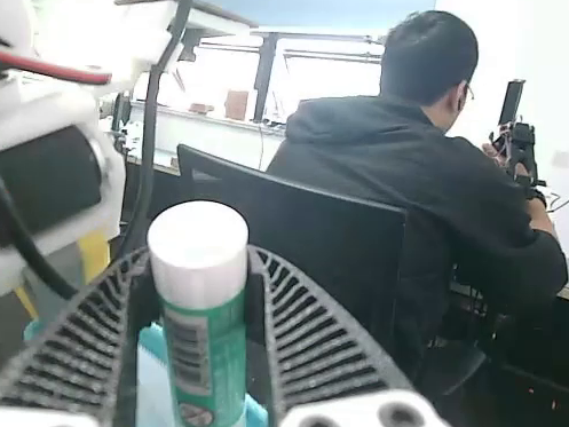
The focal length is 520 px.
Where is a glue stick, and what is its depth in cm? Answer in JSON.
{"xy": [198, 238], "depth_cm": 11.7}
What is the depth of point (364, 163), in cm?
85.3
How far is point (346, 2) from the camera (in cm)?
257.0
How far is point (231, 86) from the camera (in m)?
2.917
